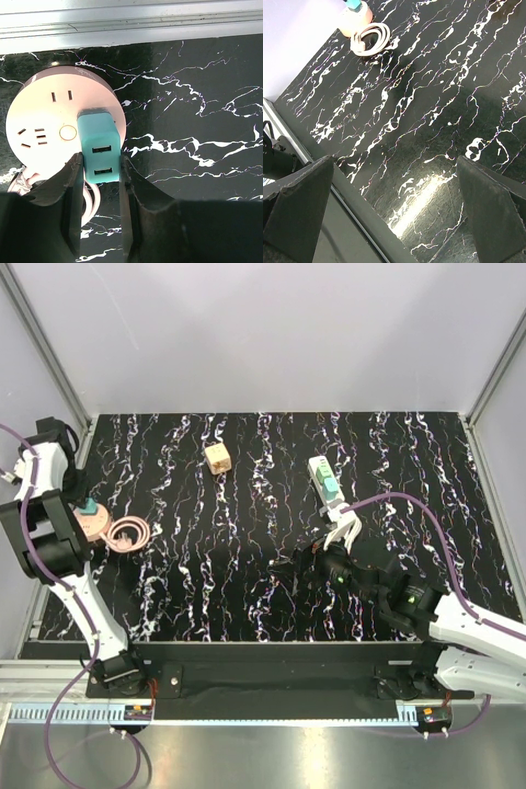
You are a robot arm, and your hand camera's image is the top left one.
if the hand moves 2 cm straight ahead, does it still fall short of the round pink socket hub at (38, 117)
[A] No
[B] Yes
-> B
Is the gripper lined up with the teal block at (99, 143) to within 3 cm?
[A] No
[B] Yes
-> B
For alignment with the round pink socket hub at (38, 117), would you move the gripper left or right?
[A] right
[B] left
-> B
